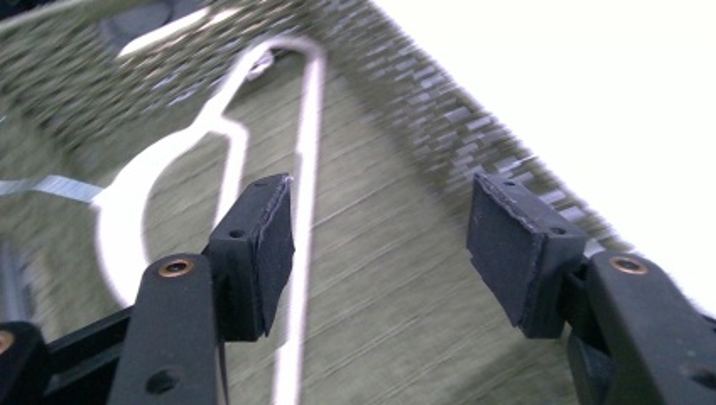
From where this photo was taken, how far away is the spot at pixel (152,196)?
approximately 30.9 cm
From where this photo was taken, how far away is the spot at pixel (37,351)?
approximately 5.7 cm
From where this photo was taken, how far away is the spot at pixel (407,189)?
approximately 29.5 cm
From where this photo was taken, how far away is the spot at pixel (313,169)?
approximately 31.0 cm
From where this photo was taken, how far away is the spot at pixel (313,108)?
approximately 34.0 cm
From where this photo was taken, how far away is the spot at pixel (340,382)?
approximately 23.8 cm
